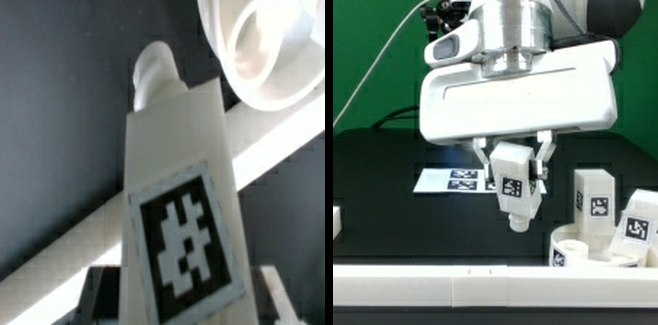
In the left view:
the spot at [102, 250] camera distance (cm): 17.7
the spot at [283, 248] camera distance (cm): 27.1
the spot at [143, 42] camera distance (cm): 15.1
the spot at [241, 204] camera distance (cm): 22.7
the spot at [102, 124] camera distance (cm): 16.7
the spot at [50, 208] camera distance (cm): 18.5
